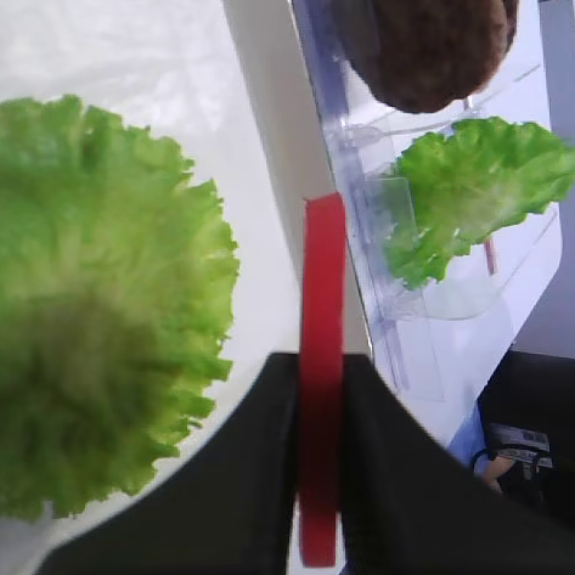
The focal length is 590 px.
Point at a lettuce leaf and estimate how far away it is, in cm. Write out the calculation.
Pixel: (82, 263)
Endpoints: (82, 106), (82, 509)
Span in pixels = 509 - 106 = 403 px
True span ≈ 11.4 cm
Distance = focal length × true span / span in pixels = 590 × 11.4 / 403 = 16.7 cm
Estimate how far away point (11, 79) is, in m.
0.17
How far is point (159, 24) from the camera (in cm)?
21.3
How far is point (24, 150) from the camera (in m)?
0.15
